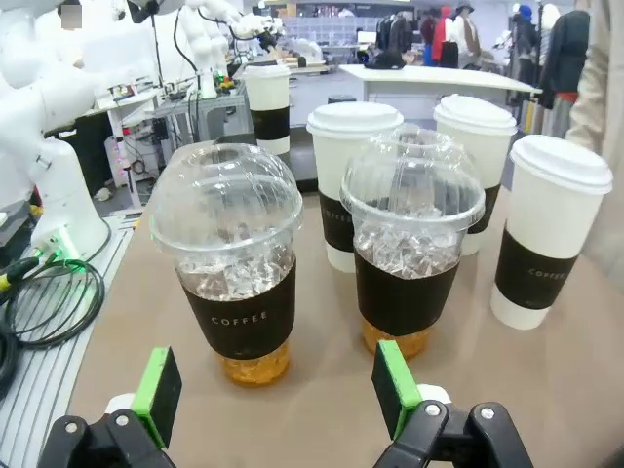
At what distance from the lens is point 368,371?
263 mm

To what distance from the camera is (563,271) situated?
21.8cm

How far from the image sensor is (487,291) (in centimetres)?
30.4
